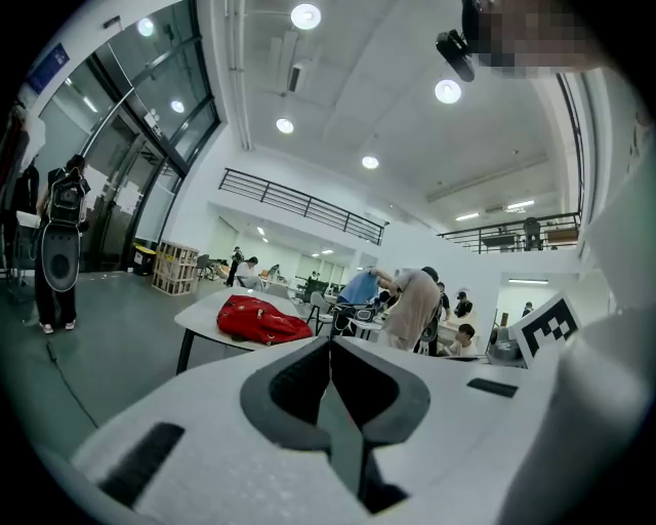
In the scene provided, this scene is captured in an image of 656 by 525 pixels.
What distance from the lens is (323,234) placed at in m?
5.099

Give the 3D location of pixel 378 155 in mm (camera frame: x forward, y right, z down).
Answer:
(4570, 1712, -3668)

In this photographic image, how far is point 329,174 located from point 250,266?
4408 mm

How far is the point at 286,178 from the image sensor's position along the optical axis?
4.873 meters

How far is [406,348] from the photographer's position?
1.080 m

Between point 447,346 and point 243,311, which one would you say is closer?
point 243,311

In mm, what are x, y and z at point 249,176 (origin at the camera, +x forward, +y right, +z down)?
(4423, -2618, -2821)

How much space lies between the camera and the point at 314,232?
197.36 inches

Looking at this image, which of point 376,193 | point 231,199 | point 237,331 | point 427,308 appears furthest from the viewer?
point 376,193

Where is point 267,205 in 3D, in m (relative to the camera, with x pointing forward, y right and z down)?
(4.595, -1.972, -1.805)

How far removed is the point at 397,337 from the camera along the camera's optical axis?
42.92 inches

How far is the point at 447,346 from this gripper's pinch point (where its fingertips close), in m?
2.810

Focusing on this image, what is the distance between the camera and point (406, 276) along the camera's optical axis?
4.295 ft

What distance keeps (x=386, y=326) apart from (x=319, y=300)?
1.519 m

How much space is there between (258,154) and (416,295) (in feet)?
20.494

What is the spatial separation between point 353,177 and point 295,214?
108.86 inches

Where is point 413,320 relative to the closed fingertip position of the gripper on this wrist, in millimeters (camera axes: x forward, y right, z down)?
(1003, 673, 418)

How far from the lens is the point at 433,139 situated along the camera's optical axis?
131.25 inches

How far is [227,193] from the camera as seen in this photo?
165.67 inches

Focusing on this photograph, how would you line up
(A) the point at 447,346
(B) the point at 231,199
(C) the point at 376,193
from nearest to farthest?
(A) the point at 447,346
(B) the point at 231,199
(C) the point at 376,193

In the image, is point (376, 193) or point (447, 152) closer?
point (447, 152)

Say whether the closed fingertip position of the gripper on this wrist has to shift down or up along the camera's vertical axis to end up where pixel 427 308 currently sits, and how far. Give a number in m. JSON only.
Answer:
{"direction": "down", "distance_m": 0.343}

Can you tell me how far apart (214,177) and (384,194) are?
612.7cm

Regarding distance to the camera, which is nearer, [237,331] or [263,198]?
[237,331]

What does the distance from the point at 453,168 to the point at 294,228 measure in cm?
575.3

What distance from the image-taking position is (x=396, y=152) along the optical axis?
424.8 cm

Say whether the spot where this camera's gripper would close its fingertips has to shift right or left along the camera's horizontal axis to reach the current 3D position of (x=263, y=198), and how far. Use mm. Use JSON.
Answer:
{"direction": "left", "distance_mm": 2101}
